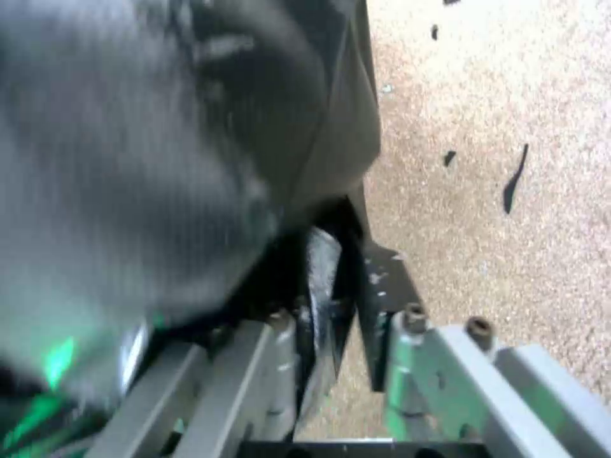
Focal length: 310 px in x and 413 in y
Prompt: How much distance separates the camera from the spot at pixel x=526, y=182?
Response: Around 0.302 m.

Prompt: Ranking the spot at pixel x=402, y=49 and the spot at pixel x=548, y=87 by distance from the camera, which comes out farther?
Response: I think the spot at pixel x=402, y=49.

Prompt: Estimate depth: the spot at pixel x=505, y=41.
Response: Roughly 0.330 m.

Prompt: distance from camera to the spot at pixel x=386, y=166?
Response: Close to 0.343 m.

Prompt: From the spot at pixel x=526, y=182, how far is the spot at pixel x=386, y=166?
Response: Close to 0.135 m.

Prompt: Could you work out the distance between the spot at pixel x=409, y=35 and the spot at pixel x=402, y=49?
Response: Just about 0.016 m.

